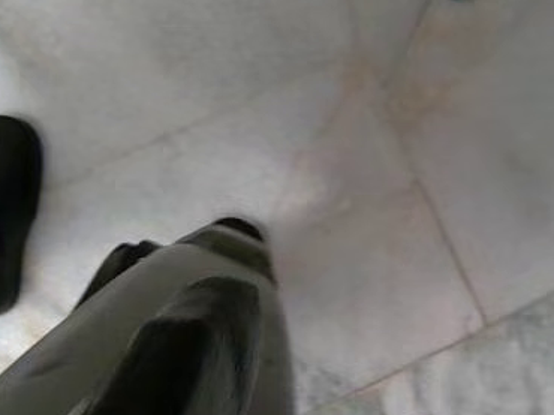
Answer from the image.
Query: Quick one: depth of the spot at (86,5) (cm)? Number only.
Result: 61.6
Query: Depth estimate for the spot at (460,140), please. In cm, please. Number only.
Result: 59.5
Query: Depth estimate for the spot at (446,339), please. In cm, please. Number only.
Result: 60.7
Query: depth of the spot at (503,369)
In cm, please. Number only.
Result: 60.4
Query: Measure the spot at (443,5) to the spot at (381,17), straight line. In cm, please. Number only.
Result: 6.4
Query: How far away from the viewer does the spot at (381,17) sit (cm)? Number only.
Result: 59.7
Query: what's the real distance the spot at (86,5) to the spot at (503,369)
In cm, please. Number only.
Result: 55.8
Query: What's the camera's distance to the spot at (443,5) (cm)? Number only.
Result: 59.2
